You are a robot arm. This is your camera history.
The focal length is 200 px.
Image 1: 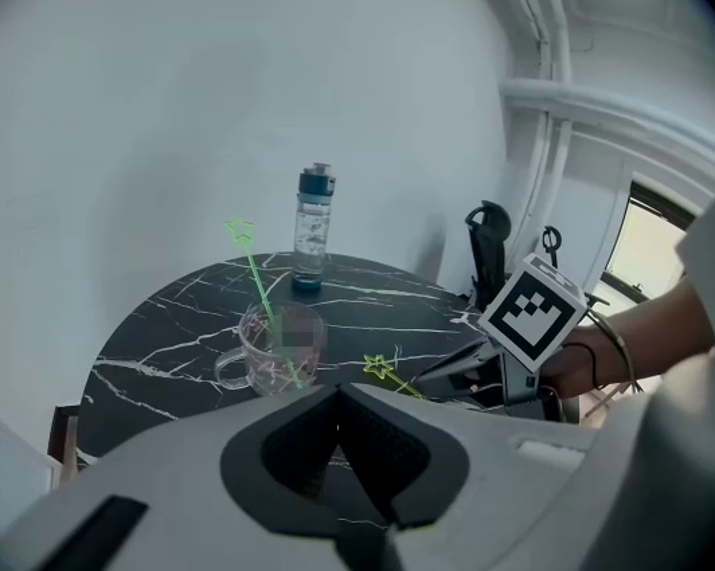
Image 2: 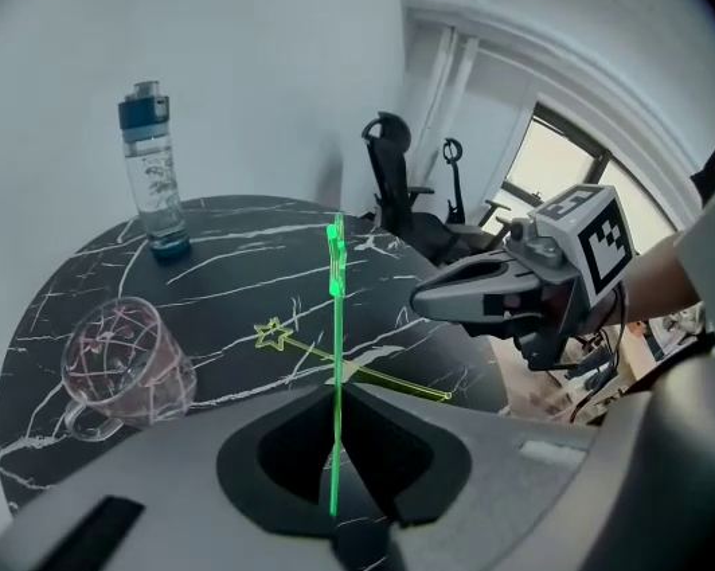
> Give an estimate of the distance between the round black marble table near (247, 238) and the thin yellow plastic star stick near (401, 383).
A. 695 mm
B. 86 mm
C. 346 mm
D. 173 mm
C
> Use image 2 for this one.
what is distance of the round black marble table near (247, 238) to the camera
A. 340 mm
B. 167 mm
A
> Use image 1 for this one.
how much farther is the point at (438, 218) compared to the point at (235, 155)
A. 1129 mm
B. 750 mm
B
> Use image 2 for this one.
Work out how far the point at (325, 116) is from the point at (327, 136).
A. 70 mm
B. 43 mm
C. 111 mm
C
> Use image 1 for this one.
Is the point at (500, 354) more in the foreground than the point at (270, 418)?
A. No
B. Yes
A
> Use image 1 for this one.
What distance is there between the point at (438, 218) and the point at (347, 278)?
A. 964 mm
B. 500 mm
A
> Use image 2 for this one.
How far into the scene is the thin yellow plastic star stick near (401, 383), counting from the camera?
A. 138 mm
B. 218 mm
B
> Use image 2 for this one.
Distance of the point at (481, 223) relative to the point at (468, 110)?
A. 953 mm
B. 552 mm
A
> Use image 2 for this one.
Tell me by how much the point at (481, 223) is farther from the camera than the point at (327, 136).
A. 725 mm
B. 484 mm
A
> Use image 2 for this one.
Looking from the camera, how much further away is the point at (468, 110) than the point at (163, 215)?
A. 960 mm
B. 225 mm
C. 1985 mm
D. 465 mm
A
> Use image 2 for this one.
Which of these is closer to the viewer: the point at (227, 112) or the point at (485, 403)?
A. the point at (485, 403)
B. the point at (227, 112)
A
